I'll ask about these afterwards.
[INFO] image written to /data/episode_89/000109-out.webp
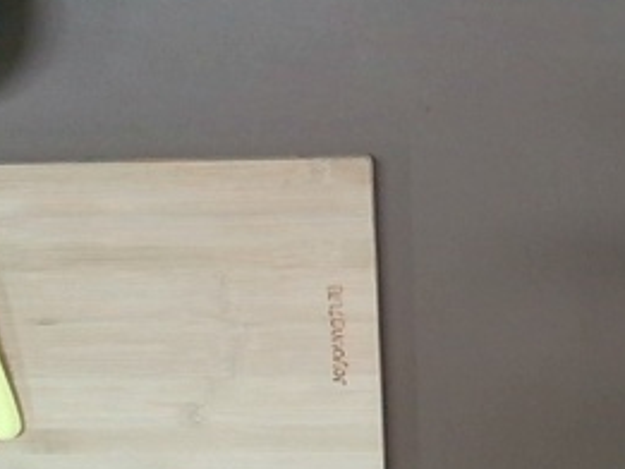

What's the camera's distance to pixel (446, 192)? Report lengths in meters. 0.597 m
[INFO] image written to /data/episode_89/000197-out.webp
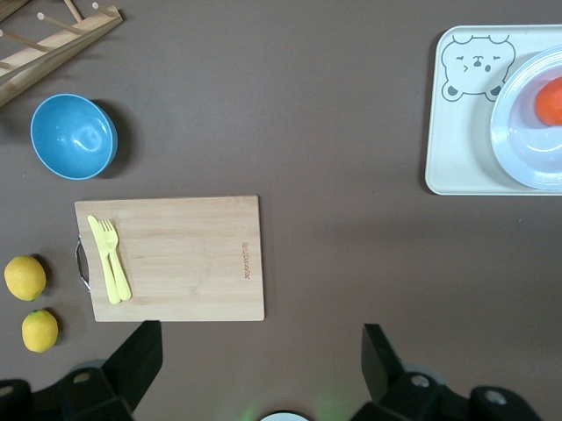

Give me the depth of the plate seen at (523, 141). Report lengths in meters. 0.563 m
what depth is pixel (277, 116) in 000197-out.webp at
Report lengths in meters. 0.571 m
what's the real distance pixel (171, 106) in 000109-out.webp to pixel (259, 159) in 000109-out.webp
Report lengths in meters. 0.066 m
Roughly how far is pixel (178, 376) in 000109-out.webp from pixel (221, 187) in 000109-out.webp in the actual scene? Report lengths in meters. 0.136 m
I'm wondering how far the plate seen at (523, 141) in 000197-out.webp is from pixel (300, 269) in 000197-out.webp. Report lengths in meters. 0.437 m
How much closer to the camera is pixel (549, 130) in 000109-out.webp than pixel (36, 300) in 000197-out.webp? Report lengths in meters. 0.087 m
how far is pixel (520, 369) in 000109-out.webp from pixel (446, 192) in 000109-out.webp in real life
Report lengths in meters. 0.132 m
